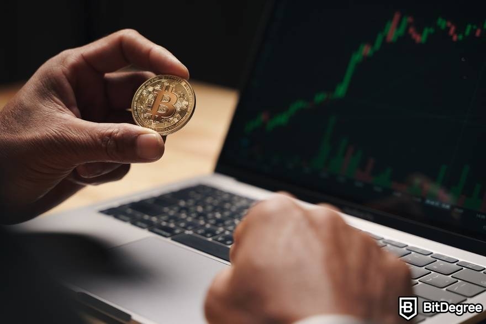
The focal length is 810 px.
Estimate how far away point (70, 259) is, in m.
0.48
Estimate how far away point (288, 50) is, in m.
0.60
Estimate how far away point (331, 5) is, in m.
0.58
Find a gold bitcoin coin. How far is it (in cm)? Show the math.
Position in the image: (163, 104)
Edges: (131, 114), (194, 94)
Apparent size = √((194 − 131)² + (114 − 94)²) = 66 px
True size ≈ 4.0 cm
Depth = focal length × true size / apparent size = 810 × 4.0 / 66 = 49.1 cm
